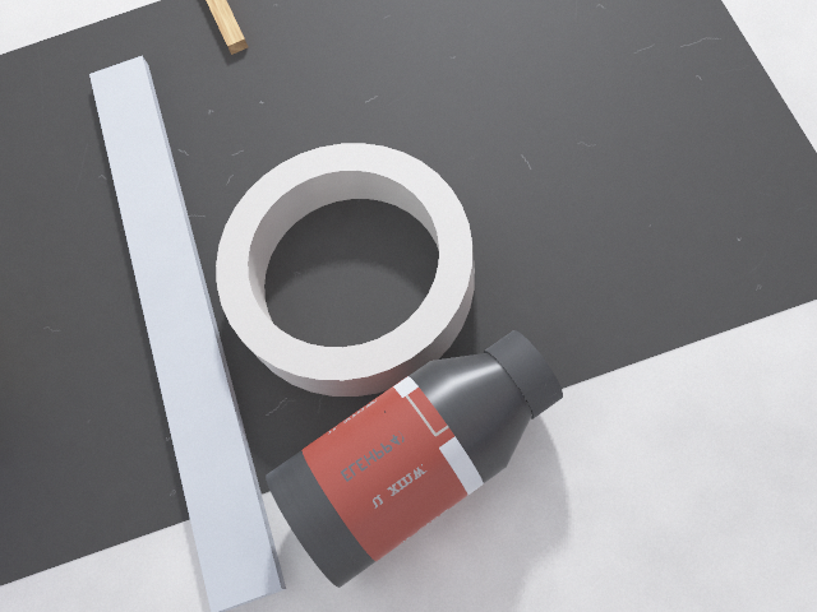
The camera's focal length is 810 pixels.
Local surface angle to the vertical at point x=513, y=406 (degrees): 45
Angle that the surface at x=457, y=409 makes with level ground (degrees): 5
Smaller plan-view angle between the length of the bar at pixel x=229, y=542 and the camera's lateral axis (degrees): 71
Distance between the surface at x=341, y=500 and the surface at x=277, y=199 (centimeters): 13.0
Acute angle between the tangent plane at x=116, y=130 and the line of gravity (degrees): 90
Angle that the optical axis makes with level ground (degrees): 68
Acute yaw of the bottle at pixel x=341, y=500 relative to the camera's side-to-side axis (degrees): 34
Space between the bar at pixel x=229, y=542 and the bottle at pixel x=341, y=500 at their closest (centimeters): 1.2
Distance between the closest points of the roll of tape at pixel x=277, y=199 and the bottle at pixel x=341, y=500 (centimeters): 0.6
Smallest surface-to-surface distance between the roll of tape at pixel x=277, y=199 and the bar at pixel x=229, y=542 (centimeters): 0.9
